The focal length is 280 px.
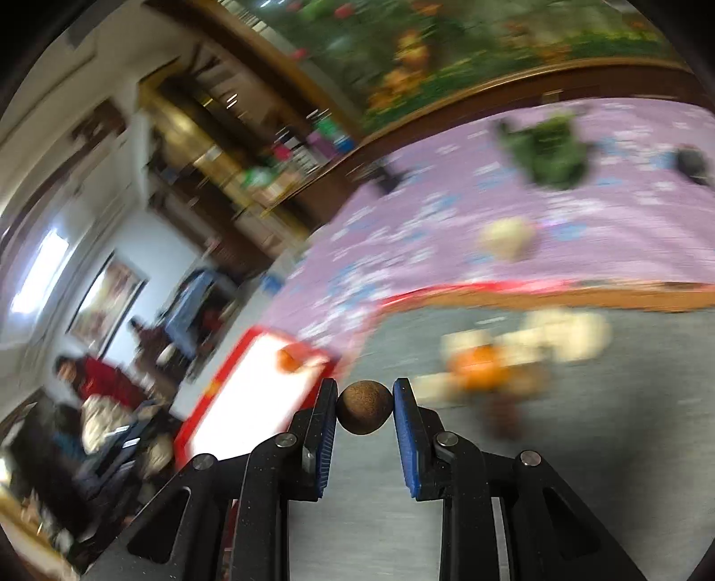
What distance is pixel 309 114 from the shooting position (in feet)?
4.289

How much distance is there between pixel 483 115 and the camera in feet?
2.805

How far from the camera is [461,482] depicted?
0.060 metres

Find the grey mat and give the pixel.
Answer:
[581,447]

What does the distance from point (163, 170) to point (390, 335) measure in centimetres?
419.8

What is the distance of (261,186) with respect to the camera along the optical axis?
6.059ft

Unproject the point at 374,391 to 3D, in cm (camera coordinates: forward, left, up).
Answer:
(11.6, -0.6, -3.2)

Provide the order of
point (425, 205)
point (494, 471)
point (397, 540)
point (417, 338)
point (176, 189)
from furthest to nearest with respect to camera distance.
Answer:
point (176, 189)
point (425, 205)
point (417, 338)
point (397, 540)
point (494, 471)

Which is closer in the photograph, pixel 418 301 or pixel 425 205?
pixel 418 301

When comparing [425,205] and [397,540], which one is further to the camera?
[425,205]

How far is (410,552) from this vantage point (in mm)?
127

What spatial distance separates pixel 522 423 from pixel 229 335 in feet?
11.660

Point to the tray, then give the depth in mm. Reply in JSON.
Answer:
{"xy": [250, 343], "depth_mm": 470}

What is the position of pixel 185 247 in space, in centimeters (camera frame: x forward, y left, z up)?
(420.1, 319.8, 129.0)

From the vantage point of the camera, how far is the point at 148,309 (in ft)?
12.229

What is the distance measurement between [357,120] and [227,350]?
2.768 meters

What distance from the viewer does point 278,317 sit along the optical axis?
19.04 inches

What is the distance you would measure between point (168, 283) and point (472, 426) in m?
5.199

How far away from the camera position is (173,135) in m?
1.611

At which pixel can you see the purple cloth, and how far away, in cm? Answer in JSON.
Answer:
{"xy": [447, 215], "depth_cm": 33.0}
